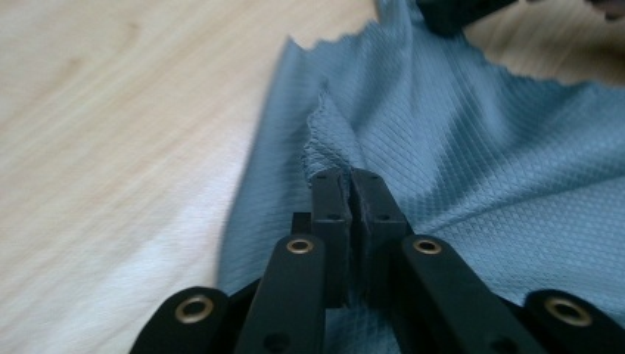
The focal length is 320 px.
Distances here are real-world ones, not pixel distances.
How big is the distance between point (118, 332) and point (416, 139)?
0.126m

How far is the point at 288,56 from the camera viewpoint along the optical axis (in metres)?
0.154

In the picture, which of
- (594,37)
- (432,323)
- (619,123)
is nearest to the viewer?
(432,323)

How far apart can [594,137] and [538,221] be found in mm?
35

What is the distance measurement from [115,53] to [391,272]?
16.1 centimetres

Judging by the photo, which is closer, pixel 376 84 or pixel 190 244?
pixel 190 244

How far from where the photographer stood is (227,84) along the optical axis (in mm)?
150

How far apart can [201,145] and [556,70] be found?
182 millimetres

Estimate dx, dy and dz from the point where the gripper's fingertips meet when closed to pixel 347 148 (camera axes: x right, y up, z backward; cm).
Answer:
(0.2, 1.7, 0.0)

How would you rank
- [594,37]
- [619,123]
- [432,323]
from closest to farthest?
[432,323] < [619,123] < [594,37]

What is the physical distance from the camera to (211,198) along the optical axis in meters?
0.128

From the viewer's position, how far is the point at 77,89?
0.145m

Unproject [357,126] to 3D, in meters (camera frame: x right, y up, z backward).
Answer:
(0.018, 0.020, -0.126)

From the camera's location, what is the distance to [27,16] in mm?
160

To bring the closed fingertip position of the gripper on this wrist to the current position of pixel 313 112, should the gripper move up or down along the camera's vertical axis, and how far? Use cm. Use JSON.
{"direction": "up", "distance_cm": 3.1}

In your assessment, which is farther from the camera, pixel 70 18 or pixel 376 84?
pixel 70 18

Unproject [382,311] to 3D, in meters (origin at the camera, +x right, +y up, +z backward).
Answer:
(0.018, -0.035, -0.082)

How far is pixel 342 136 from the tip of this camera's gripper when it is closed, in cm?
2.1

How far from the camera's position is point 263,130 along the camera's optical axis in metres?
0.131

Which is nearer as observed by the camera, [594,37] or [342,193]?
[342,193]

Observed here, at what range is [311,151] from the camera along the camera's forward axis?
0.112 meters

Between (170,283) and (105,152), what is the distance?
6.3cm

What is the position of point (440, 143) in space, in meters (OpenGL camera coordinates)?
(0.052, 0.013, -0.128)

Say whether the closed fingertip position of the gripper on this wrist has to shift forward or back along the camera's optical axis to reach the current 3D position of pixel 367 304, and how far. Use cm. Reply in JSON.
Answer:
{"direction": "back", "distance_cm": 3.1}

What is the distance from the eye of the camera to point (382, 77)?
0.463 feet

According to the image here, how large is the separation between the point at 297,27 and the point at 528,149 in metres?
0.122

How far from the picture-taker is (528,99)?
0.142 meters
